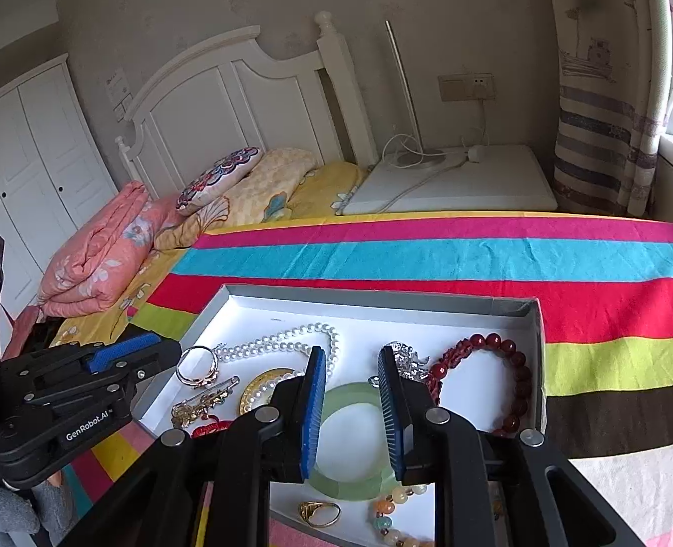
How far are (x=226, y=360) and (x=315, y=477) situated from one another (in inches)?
5.81

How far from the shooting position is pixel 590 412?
0.415 ft

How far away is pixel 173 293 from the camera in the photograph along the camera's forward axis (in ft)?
1.334

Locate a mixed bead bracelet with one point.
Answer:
(394, 526)

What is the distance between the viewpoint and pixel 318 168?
1097 millimetres

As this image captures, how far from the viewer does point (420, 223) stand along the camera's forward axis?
0.346 m

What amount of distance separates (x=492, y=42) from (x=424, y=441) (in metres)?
1.024

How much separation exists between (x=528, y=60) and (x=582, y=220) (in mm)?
747

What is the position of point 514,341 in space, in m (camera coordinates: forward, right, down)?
(0.182, 0.122, 0.047)

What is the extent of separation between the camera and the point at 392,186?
77.6 centimetres

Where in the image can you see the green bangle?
(349, 489)

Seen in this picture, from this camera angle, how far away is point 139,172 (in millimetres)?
1567

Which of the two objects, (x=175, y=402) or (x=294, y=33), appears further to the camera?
(x=294, y=33)

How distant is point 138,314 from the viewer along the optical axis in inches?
15.62

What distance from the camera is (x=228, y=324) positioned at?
0.302 m

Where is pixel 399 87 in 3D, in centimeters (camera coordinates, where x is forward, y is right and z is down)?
(85.7, 19.7, -60.7)

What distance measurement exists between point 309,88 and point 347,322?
38.26 inches

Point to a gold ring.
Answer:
[320,514]

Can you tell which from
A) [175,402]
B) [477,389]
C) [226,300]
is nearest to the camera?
[477,389]

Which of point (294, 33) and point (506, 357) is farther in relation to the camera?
point (294, 33)
